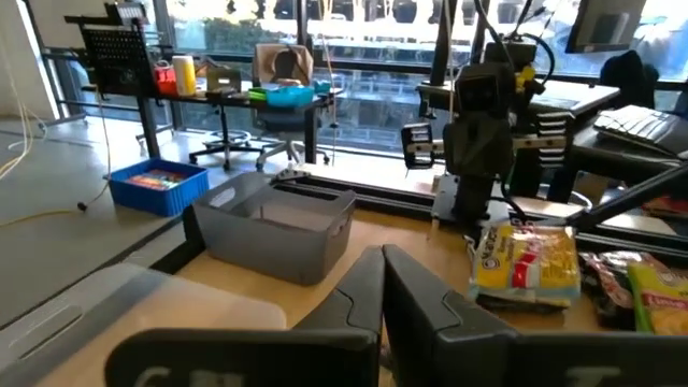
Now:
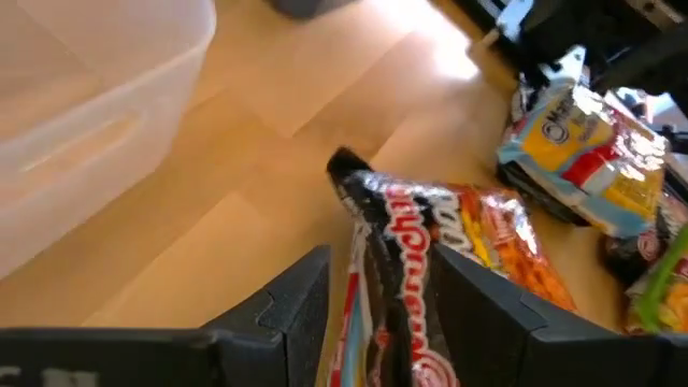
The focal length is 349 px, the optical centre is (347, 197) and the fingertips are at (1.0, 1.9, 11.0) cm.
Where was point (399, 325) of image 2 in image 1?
out of view
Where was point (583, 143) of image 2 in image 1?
[510, 260]
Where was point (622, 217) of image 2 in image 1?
[564, 291]
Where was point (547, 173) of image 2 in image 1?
[503, 289]
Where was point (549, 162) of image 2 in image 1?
[499, 282]
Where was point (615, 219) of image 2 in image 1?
[563, 295]
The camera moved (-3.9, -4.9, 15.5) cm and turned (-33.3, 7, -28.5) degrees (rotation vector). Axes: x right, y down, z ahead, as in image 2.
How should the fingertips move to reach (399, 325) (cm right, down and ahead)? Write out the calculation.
Same point in image 1: out of view, so can't triangulate
Depth ≈ 13.5 cm
Right of the camera = (x − centre x) × depth ÷ focal length = (399 − 347) × 13.5 ÷ 349 = 2.0 cm
Down from the camera = (y − centre y) × depth ÷ focal length = (325 − 197) × 13.5 ÷ 349 = 5.0 cm
From the fingertips = (right, down, depth) − fingertips = (2.0, 5.0, 13.5) − (1.0, 1.9, 11.0) = (1.0, 3.1, 2.5) cm
Would the fingertips close on that exact spot? no
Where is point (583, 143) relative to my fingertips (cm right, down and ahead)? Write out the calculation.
Same point in image 1: (510, 260)
Lens distortion: small
Corrected for the turn = (510, 260) rotated by (33.3, -7, 28.5) degrees = (464, 120)
Parallax in x = 464 − 583 = -119 px
Pixels from centre = 464 − 347 = 117 px
Depth = (focal length × move right − pixels from centre × move ahead) ÷ parallax = (349 × (-3.9) − 117 × 15.5) ÷ (-119) = (-1361.1 − 1813.5) ÷ (-119) = -3174.6 ÷ (-119) = 26.7 cm
Right of the camera ≈ 18.3 cm
Down from the camera ≈ -4.2 cm
From the fingertips = (right, down, depth) − fingertips = (18.3, -4.2, 26.7) − (1.0, 1.9, 11.0) = (17.3, -6.1, 15.7) cm
Would the fingertips close on that exact spot? no
